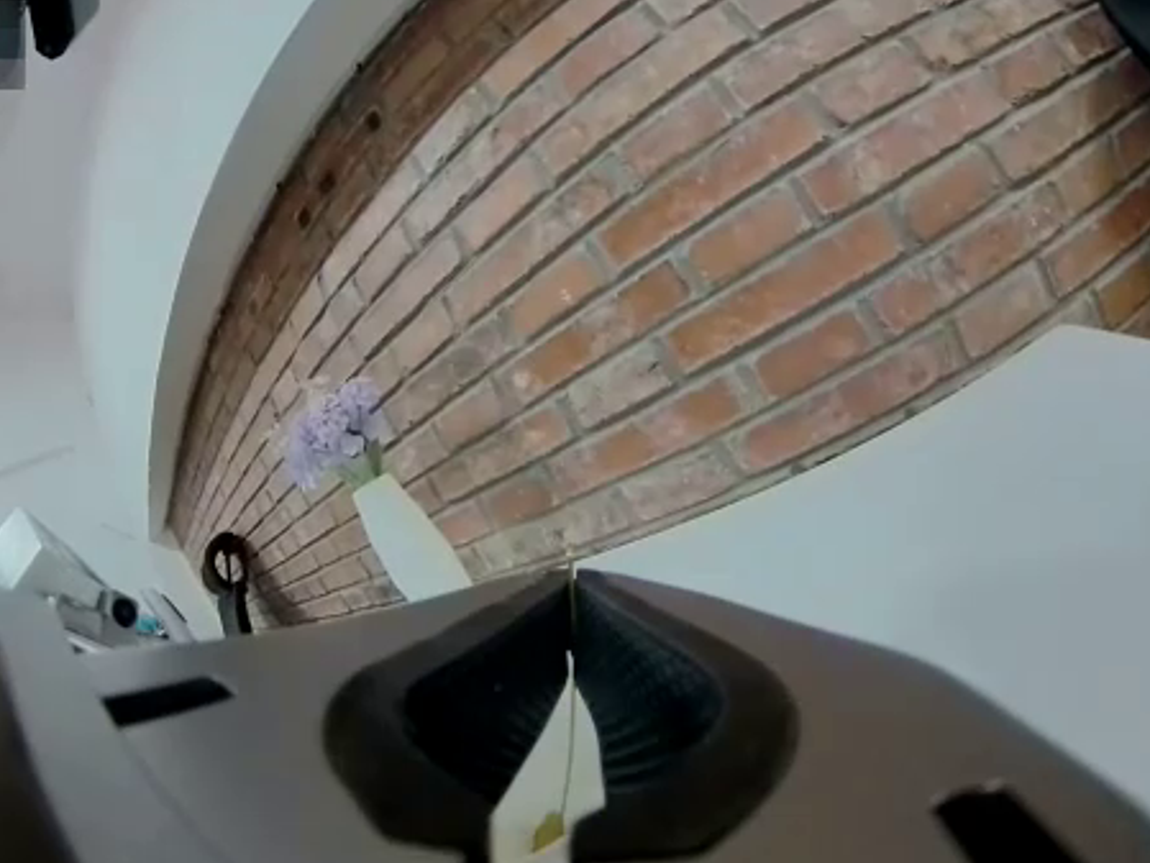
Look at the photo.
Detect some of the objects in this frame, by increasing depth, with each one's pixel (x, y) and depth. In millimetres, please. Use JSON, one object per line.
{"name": "purple flower", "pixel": [341, 428], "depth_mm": 352}
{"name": "white vase", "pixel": [408, 546], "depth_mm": 388}

